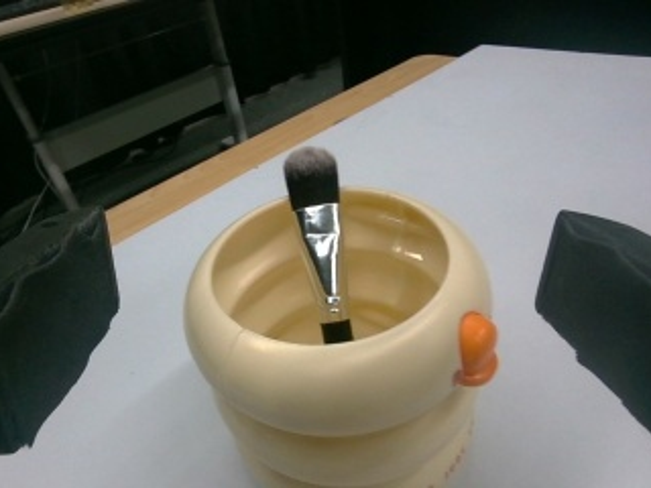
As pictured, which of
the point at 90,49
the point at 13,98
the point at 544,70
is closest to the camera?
the point at 544,70

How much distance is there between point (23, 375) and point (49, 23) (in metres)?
1.113

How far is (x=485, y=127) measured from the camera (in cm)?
43.0

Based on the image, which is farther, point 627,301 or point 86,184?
point 86,184

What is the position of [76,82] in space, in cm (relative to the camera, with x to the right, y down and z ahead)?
(-90.5, -58.8, 153.8)

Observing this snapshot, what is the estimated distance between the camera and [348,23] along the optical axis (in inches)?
55.15

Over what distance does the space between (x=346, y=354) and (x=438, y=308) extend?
0.094 ft

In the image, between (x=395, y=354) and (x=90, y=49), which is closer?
(x=395, y=354)

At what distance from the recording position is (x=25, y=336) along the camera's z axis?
0.062 meters

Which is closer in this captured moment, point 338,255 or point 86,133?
point 338,255

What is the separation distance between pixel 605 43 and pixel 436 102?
1.487 feet

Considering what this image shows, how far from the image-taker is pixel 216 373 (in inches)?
5.05

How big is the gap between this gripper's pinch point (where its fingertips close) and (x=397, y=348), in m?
0.031

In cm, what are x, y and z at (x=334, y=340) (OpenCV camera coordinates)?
(0.3, 3.7, 16.9)

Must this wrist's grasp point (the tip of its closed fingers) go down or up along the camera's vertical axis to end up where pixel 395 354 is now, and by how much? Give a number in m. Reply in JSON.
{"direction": "down", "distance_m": 0.027}

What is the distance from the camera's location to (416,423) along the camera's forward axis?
0.134 meters

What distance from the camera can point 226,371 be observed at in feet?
0.411

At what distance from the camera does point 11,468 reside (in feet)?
0.660

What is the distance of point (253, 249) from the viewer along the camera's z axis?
18.4 cm

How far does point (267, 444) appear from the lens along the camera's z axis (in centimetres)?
13.9

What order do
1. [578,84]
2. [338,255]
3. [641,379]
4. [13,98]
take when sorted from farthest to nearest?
1. [13,98]
2. [578,84]
3. [338,255]
4. [641,379]

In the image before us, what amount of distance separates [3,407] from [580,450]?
0.204 metres

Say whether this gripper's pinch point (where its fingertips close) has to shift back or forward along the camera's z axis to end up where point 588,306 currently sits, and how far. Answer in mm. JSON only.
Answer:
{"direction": "back", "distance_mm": 34}

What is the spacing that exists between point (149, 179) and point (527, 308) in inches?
76.64

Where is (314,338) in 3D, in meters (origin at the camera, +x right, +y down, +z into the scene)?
(-0.006, 0.049, 0.227)

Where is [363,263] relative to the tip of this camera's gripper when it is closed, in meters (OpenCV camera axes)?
(0.015, 0.007, 0.091)

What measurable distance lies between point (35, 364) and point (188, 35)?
1966 mm
